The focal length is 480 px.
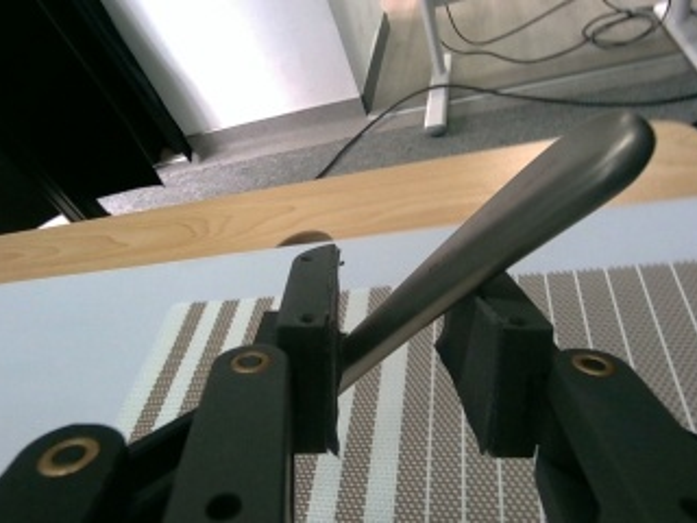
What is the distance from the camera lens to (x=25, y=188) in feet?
4.698

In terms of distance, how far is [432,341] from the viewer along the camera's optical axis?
21.6 cm

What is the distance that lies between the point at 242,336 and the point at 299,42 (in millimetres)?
1562

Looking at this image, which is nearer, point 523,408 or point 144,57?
point 523,408

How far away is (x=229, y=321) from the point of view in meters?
0.268

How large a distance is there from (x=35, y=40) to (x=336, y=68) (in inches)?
34.82

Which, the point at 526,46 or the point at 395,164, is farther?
the point at 526,46

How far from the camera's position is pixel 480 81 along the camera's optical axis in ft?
5.398

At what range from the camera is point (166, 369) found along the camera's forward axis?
0.846 ft

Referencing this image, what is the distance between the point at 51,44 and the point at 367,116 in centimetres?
98.3

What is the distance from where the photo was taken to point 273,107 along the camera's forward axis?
180.8cm

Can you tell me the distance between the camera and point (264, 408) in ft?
0.203

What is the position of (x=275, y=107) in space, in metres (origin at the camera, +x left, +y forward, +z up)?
(0.279, 1.807, 0.586)

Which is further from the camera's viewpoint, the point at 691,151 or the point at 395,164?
the point at 395,164

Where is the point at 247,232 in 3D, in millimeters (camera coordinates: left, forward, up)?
(77, 362, 22)

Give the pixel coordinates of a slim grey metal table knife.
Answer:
(499, 247)

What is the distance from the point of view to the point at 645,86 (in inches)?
52.75

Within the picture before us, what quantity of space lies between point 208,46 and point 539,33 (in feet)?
3.973
